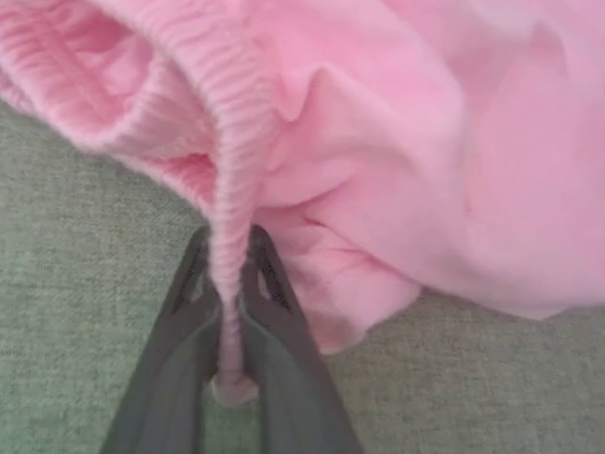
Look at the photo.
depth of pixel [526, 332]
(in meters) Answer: 0.132 meters
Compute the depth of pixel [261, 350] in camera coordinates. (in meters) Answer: 0.074 meters
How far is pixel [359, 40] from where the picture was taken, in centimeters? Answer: 9.0 centimeters
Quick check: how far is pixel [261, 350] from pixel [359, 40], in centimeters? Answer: 5.9 centimeters
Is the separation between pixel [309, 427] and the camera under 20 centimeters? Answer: yes
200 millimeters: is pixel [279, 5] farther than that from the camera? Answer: no
